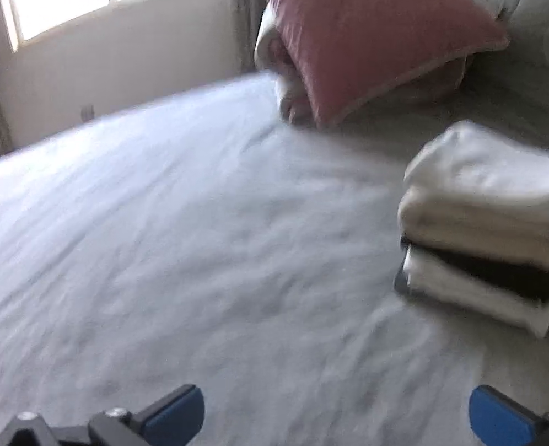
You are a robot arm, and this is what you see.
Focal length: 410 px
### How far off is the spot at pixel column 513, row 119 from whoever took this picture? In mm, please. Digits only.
759

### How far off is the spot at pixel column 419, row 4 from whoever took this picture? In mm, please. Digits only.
640

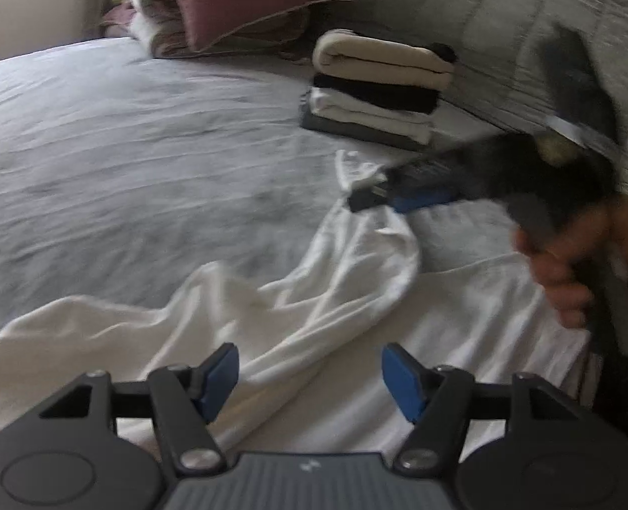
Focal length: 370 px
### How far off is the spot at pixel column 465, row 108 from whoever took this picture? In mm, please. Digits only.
735

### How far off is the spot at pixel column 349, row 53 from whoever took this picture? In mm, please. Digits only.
442

